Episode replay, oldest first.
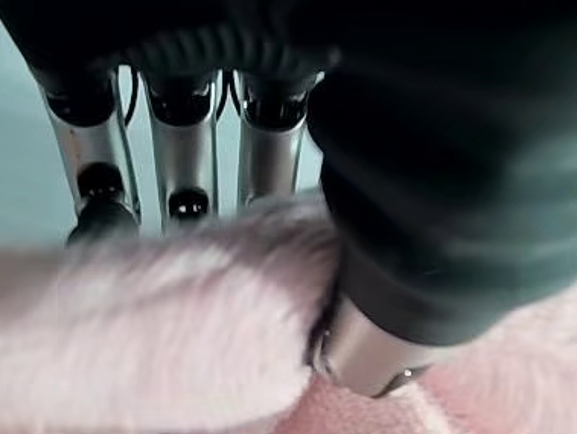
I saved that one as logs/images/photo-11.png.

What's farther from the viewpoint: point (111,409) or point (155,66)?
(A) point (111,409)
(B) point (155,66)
(A) point (111,409)
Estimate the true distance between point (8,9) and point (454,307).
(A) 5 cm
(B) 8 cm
(B) 8 cm
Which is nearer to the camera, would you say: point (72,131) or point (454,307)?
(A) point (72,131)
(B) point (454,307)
(B) point (454,307)
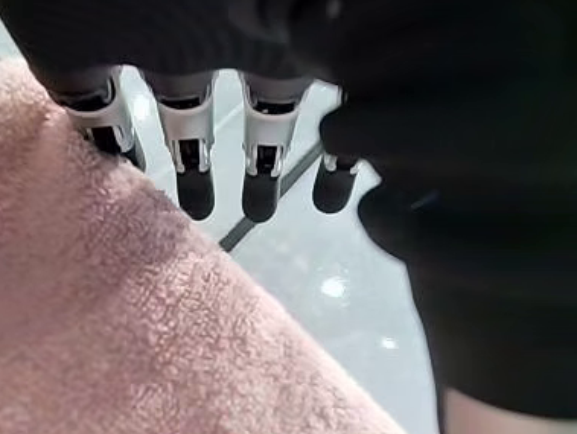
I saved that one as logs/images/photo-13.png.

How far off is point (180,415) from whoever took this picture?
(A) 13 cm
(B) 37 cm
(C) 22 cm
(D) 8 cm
(A) 13 cm
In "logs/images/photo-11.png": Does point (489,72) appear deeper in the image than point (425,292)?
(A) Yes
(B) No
(B) No
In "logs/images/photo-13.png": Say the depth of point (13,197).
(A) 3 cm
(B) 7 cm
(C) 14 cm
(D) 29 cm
(C) 14 cm
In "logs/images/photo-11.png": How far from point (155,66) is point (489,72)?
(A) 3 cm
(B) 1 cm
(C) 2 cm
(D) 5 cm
(D) 5 cm
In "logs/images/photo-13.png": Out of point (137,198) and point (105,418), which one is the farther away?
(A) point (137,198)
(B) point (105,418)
(A) point (137,198)
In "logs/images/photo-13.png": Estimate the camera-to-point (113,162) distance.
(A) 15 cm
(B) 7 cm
(A) 15 cm
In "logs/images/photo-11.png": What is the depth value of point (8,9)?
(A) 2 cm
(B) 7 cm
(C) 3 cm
(B) 7 cm
